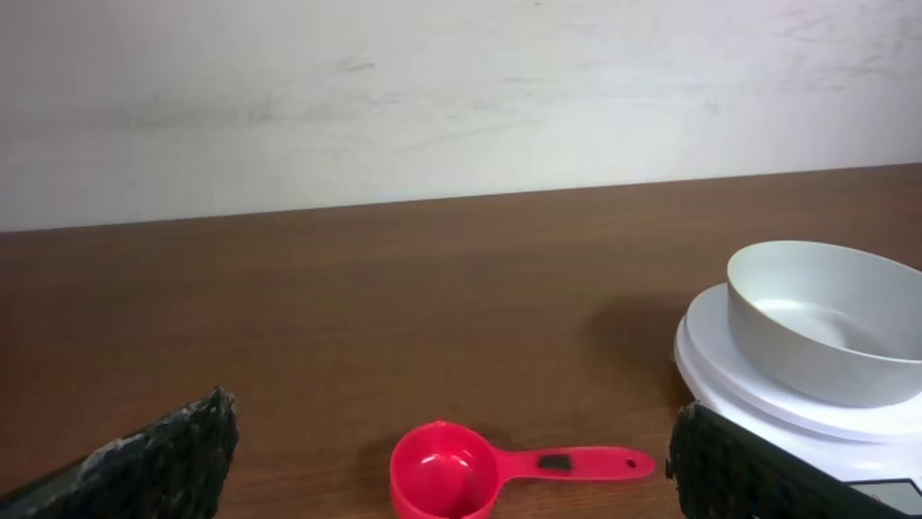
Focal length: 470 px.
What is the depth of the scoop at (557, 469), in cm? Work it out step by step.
Physical span ≈ 14.9 cm
Edge pixels: (391, 469), (653, 469)
Span in the image = 653 − 391 = 262 px
Depth = focal length × physical span ÷ span in the image = 470 × 14.9 ÷ 262 = 26.7 cm
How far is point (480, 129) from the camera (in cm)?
58.3
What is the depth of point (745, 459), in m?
0.075
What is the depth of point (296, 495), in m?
0.263
